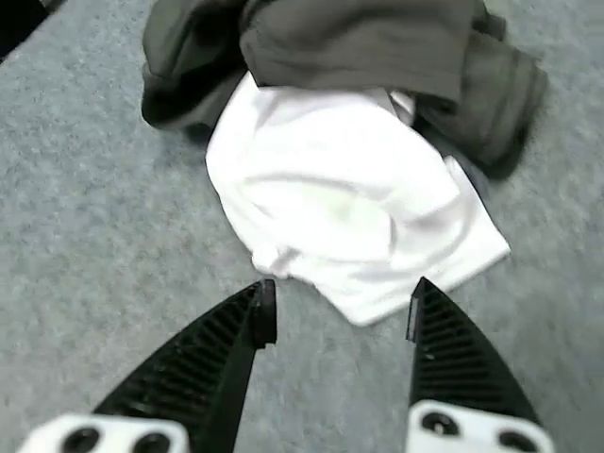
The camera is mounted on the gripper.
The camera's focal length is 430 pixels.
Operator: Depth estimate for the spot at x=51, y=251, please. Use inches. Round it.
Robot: Around 11 in
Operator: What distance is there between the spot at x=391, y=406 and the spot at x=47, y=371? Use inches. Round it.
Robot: Around 8 in
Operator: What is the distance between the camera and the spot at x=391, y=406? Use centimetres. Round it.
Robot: Around 22 cm
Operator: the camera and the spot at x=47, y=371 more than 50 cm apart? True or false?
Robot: False
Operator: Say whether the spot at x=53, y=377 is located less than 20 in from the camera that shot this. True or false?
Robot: True
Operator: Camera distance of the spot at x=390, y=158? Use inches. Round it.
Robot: Around 10 in
